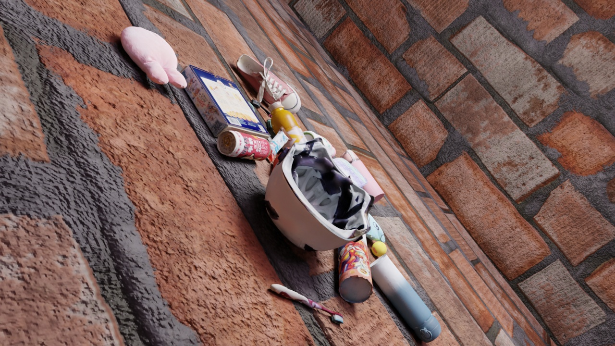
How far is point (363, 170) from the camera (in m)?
1.472
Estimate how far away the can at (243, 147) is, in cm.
94.3
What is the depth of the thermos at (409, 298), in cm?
105.3
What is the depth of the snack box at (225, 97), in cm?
102.1
